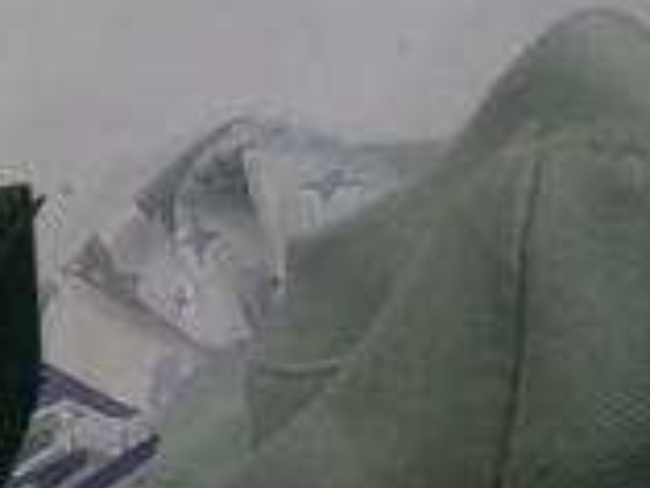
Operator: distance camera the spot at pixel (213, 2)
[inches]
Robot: I'd say 12.0 inches.
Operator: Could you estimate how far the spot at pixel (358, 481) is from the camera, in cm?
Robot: It's roughly 8.3 centimetres from the lens.
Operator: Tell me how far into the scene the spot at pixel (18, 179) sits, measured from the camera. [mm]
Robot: I'd estimate 278 millimetres.
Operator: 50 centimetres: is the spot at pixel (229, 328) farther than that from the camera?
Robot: no
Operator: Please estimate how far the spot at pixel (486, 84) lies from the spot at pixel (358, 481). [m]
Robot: Around 0.236 metres.
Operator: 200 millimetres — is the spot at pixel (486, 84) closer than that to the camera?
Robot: no
